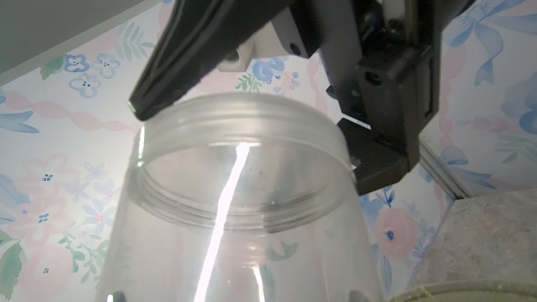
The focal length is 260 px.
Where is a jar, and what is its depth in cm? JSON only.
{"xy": [239, 283], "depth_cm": 7.6}
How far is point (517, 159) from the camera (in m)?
0.606
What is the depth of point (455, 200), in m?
0.713
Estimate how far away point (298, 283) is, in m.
0.069
